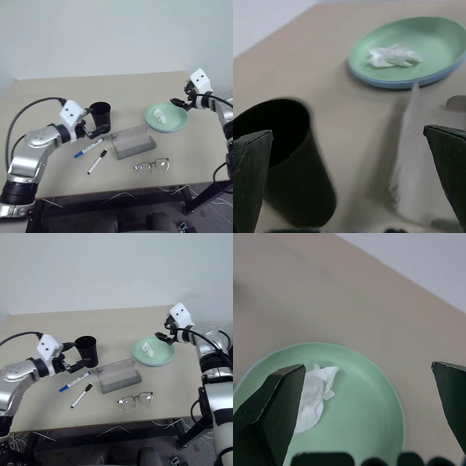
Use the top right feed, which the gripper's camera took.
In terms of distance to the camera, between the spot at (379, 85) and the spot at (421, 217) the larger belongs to the spot at (379, 85).
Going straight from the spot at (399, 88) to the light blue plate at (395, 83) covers 0.9 cm.
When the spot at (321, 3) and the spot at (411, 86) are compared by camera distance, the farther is the spot at (321, 3).
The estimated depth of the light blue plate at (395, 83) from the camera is 31.8 cm.
